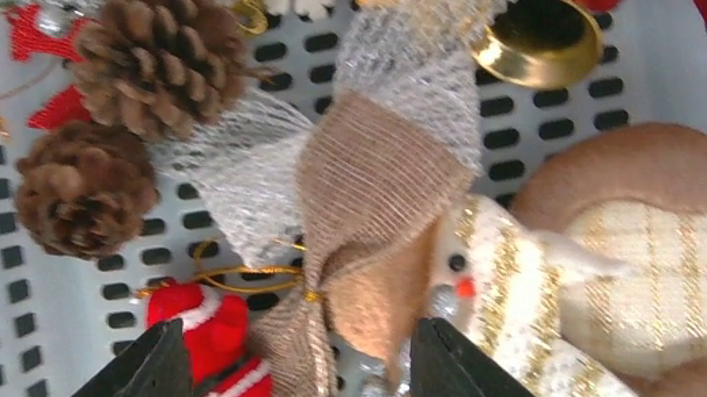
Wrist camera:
[request] Which side edge of the image, left or right, would the red Santa suit @ [223, 377] reach first if pushed sideways along the shortest route out?
[reply] left
[request] Which way should the gripper drift, left or right, to steer clear of the red Santa suit @ [223, 377]?
[reply] right
[request] If the camera image were mistakenly flipped horizontally, would the gold bell @ [543, 38] appear to the right or left of the gripper?
[reply] left
[request] If the photo were mistakenly rotated 180 degrees and then flipped left-to-right, which side of centre would the gold bell @ [543, 38] be on, right or left?
[reply] right
